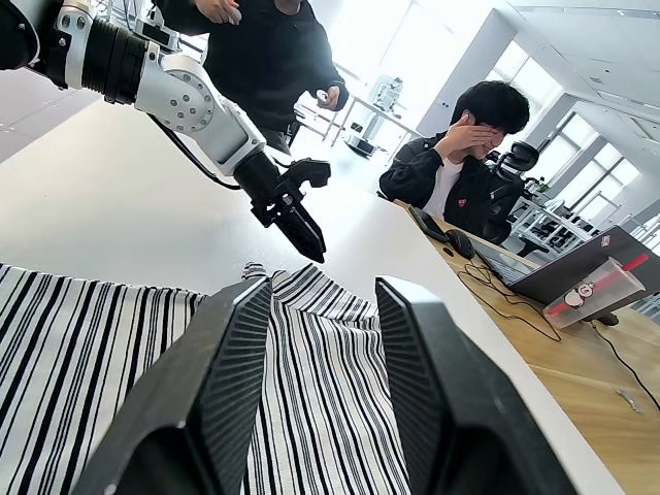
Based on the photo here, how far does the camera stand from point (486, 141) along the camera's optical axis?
98.8 cm

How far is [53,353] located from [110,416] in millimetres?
55

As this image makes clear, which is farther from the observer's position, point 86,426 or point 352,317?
point 352,317

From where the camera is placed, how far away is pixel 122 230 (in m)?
0.296

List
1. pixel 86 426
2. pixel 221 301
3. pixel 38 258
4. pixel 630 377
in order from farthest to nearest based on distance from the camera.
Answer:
pixel 630 377 > pixel 38 258 > pixel 86 426 > pixel 221 301

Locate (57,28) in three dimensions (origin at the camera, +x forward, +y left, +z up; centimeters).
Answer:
(22.7, 20.2, 17.8)

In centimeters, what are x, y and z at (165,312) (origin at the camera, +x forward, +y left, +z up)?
(24.5, 12.7, -3.7)

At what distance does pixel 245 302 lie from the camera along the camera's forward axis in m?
0.078

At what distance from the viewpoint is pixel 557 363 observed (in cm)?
53.6

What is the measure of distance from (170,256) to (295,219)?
13.2 cm

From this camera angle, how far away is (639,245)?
1.922ft

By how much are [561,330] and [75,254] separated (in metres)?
0.841

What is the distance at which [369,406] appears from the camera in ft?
0.886

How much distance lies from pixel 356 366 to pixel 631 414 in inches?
22.05

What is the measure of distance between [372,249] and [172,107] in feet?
1.145

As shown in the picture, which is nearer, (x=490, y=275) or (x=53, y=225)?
(x=53, y=225)

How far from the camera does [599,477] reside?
0.347m

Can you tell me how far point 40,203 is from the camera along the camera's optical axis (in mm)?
274

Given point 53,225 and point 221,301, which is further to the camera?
point 53,225

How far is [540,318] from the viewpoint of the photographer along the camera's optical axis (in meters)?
0.681

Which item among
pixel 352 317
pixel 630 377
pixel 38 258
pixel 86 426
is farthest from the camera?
pixel 630 377

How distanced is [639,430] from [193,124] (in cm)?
76.8

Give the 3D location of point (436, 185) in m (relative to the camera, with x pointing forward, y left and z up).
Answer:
(1.067, -0.371, 0.274)
